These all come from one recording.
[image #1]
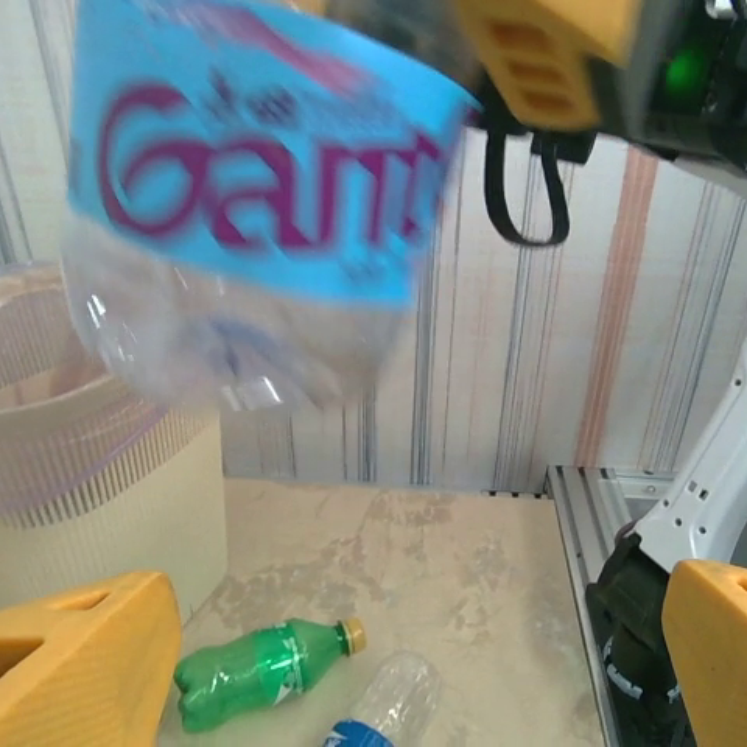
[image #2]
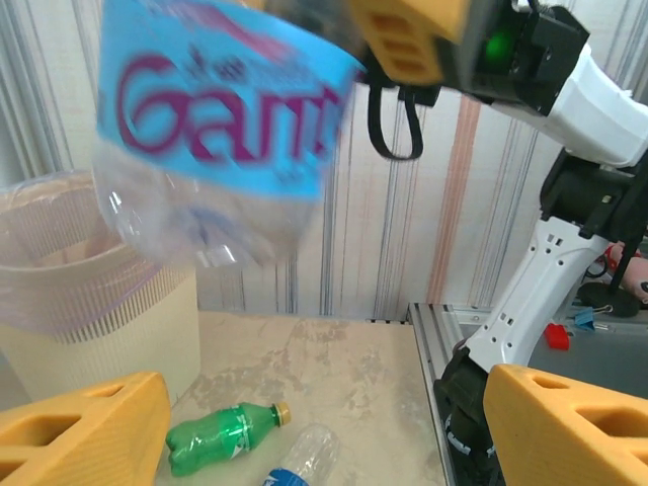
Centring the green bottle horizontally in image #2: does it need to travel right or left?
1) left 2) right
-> 2) right
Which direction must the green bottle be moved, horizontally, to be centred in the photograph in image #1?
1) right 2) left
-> 1) right
